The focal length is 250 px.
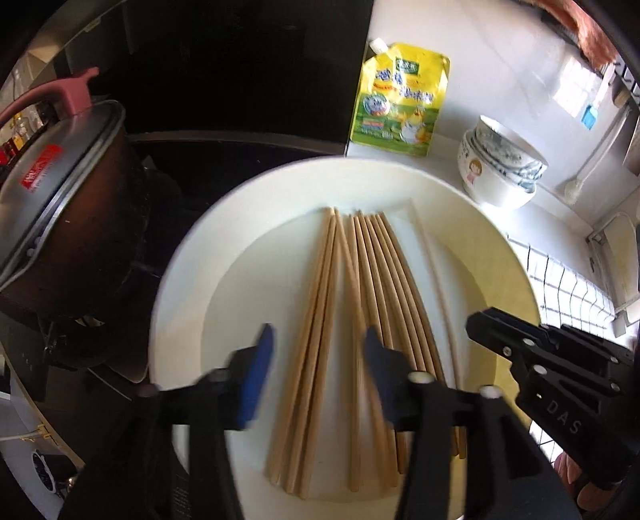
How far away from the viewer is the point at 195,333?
160mm

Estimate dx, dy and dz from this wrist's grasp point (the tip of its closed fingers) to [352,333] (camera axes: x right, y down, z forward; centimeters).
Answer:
(2.5, 1.4, 5.1)

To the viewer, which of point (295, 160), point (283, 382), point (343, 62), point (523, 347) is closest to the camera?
point (523, 347)

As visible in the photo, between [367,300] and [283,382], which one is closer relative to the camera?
[283,382]

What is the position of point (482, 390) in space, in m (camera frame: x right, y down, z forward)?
(0.058, 0.044, 0.065)

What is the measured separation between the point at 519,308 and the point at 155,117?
0.562 m

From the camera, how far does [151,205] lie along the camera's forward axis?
17.5 cm

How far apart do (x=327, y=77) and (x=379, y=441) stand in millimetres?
365

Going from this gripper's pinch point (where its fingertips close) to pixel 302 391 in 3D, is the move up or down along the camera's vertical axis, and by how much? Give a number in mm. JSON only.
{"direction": "down", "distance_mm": 52}

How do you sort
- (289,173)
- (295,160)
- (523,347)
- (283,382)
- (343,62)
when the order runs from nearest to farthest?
(523,347), (283,382), (289,173), (343,62), (295,160)

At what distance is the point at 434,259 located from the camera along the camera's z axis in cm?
22.0

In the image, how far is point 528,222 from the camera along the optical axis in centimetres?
31.4

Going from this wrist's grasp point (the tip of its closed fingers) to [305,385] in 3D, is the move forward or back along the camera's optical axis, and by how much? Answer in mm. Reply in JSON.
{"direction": "forward", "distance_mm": 28}

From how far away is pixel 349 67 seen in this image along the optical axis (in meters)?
0.210

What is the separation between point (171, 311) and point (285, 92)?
0.282 metres

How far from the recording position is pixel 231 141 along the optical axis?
320 mm

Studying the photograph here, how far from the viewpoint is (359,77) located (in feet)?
0.719

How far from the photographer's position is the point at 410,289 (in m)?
0.200

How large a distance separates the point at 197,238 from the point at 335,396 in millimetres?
145

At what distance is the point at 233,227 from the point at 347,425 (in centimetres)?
17.0

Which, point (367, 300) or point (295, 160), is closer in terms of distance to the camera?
point (367, 300)

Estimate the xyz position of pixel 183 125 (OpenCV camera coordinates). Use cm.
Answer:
(-22.4, -23.5, 30.9)

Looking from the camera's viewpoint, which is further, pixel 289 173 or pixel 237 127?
pixel 237 127

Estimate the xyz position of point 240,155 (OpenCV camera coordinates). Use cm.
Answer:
(-11.1, -15.9, 30.7)

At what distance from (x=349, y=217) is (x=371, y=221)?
0.070ft

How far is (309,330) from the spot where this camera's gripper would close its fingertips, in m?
0.049

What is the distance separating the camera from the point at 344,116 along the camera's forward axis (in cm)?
27.3
